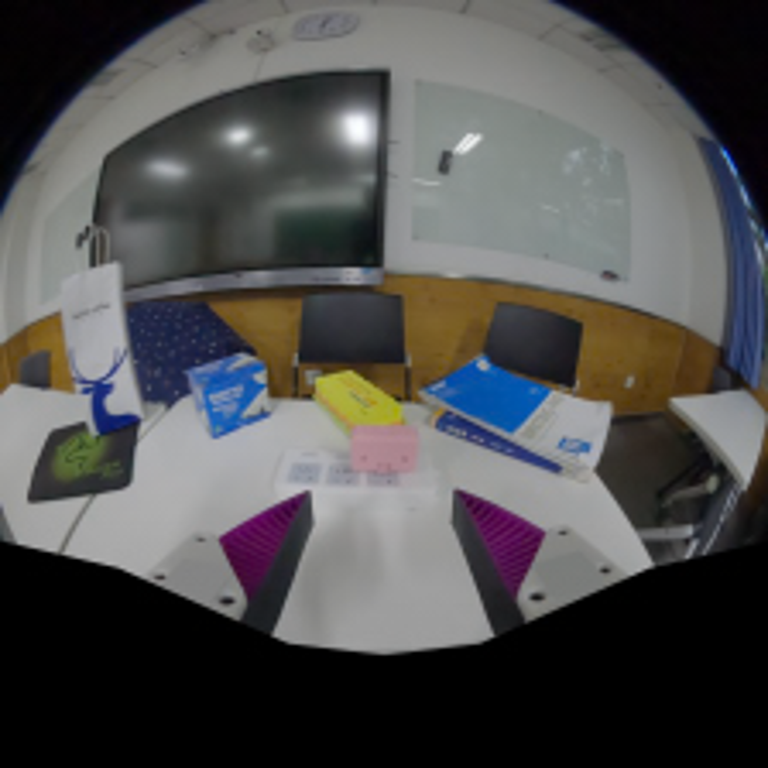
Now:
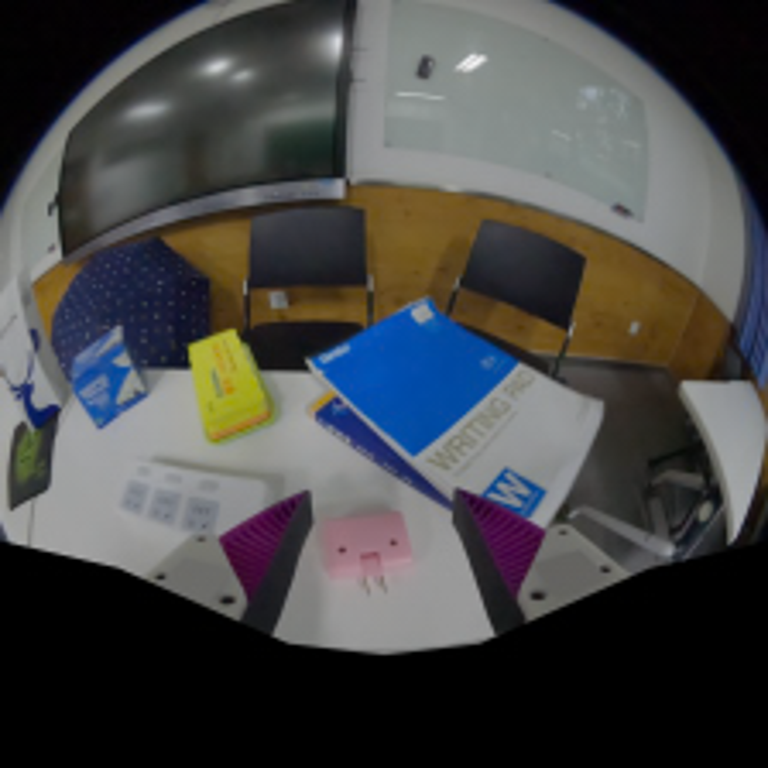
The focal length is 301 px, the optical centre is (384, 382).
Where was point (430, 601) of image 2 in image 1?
[547, 514]
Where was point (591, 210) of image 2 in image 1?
[583, 281]
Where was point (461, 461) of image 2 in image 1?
[538, 436]
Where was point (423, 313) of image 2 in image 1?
[483, 365]
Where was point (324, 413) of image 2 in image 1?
[442, 419]
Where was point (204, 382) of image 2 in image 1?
[341, 401]
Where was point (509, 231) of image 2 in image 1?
[519, 310]
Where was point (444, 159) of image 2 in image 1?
[461, 250]
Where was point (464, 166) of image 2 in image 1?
[477, 255]
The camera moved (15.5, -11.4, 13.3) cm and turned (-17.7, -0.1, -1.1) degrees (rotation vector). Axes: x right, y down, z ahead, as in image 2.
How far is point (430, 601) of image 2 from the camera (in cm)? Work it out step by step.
Same point in image 1: (547, 514)
Lens distortion: too large to triangulate
Depth ≈ 19.2 cm
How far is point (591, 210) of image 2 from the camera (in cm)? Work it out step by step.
Same point in image 1: (583, 281)
Lens distortion: too large to triangulate
Depth ≈ 104.1 cm
